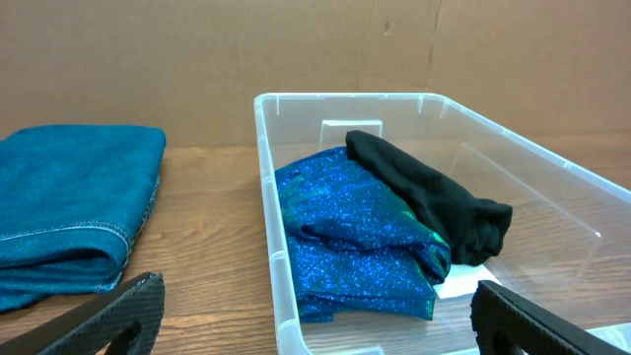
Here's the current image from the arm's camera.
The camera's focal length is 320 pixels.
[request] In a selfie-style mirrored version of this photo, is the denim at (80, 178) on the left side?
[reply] no
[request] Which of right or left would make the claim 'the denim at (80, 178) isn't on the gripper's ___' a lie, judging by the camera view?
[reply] left
